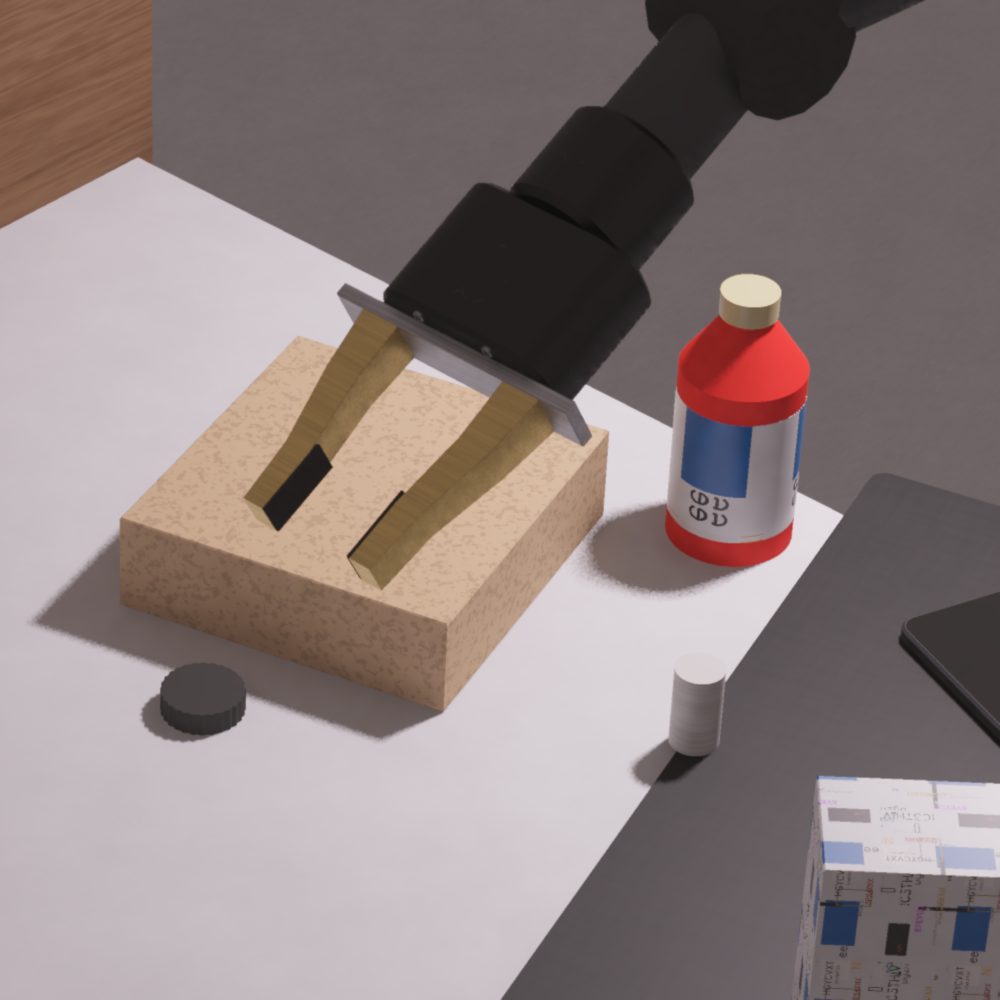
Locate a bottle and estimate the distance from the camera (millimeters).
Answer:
(737,431), 2117 millimeters

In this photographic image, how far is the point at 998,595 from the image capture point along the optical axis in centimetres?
213.7

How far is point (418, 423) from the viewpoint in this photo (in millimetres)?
2162

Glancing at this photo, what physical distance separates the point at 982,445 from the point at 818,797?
7.395ft

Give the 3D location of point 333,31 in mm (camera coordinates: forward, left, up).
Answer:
(4493, 176, 494)

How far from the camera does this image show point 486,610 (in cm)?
207.1

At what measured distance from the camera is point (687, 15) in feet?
5.218

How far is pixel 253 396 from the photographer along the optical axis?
2176mm

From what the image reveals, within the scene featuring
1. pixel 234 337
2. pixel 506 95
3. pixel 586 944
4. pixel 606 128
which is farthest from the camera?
pixel 506 95

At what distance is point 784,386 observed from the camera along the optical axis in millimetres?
2112

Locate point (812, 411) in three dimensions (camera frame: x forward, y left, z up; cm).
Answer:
(395.1, -29.0, 8.2)

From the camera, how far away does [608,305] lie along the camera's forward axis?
153.7cm

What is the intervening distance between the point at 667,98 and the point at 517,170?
2716mm

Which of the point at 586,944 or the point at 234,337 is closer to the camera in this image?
the point at 586,944

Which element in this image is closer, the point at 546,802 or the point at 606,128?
the point at 606,128

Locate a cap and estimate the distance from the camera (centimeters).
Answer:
(202, 699), 203.7 centimeters

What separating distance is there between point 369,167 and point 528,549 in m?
2.203

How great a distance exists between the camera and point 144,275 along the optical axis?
2.363 meters

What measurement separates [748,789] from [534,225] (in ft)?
1.740
